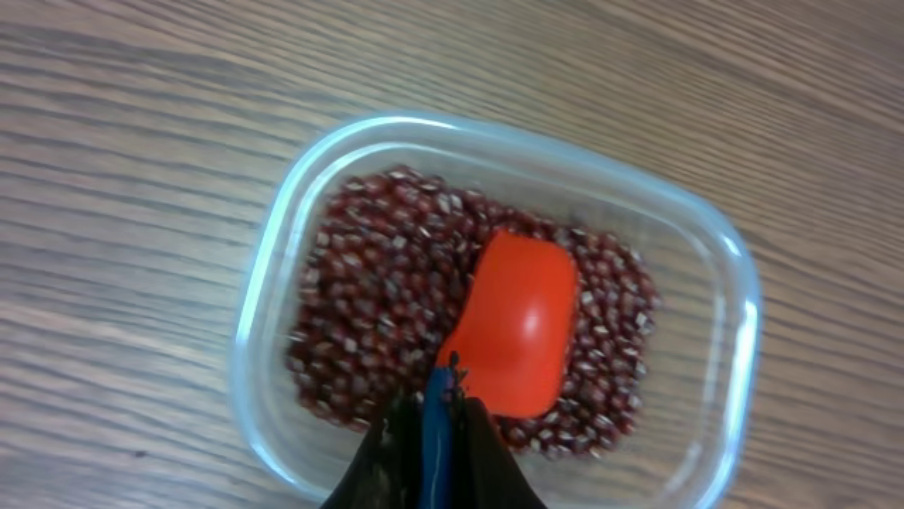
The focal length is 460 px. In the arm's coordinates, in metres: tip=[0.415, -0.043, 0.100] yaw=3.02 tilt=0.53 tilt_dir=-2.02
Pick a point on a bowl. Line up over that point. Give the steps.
Bowl: pixel (670, 467)
Where the gripper would land: (414, 367)
Offset right in the image ≈ 0.128 m
Offset up in the image ≈ -0.059 m
Image right, in the arm's axes = (cos(yaw), sin(yaw)) = (cos(3.02), sin(3.02)) = (-0.993, 0.121)
Image up, in the arm's axes = (-sin(yaw), cos(yaw)) = (-0.121, -0.993)
Move = offset right × image right + offset up × image up = 0.128 × (-0.993, 0.121) + (-0.059) × (-0.121, -0.993) = (-0.120, 0.074) m
Goal = tip + move = (0.415, -0.043) + (-0.120, 0.074) = (0.295, 0.031) m
Length of the move = √((-0.120)² + 0.074²) = 0.141 m
Lined up before the move (within 0.02 m)? 0.141 ≥ 0.02, so no
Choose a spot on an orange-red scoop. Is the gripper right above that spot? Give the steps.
Orange-red scoop: pixel (510, 338)
Where the gripper would land: (414, 367)
Offset right in the image ≈ 0.027 m
Offset up in the image ≈ 0.011 m
Image right, in the arm's axes = (cos(yaw), sin(yaw)) = (cos(3.02), sin(3.02)) = (-0.993, 0.121)
Image up, in the arm's axes = (-sin(yaw), cos(yaw)) = (-0.121, -0.993)
Move = offset right × image right + offset up × image up = 0.027 × (-0.993, 0.121) + 0.011 × (-0.121, -0.993) = (-0.028, -0.008) m
Goal = tip + move = (0.415, -0.043) + (-0.028, -0.008) = (0.387, -0.051) m
Length of the move = √((-0.028)² + (-0.008)²) = 0.029 m
Lined up (within 0.02 m)? 0.029 ≥ 0.02, so no
